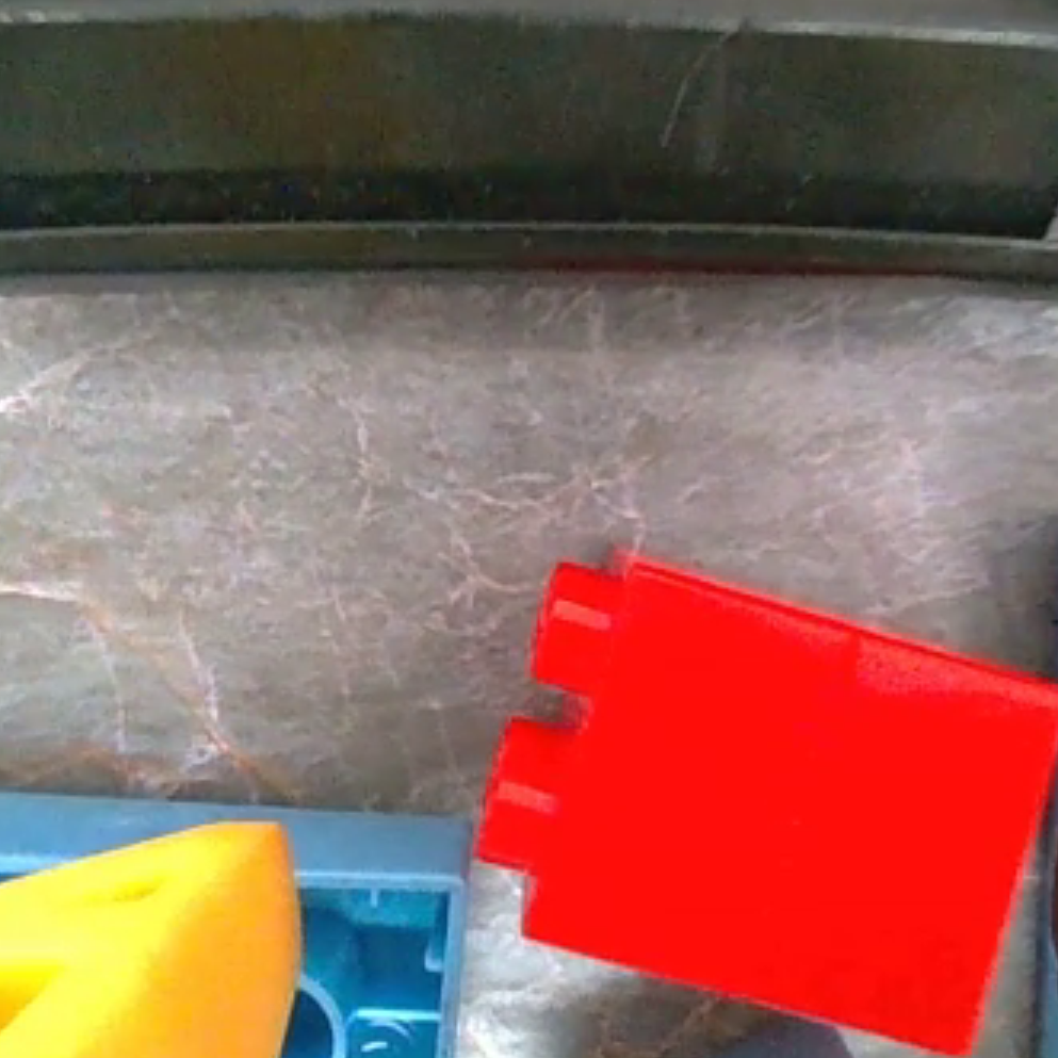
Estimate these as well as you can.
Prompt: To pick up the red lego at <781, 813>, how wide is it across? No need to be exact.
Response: 3 centimeters

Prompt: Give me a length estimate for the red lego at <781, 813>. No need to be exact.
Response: 5 centimeters

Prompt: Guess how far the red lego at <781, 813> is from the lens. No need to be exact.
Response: 11 centimeters

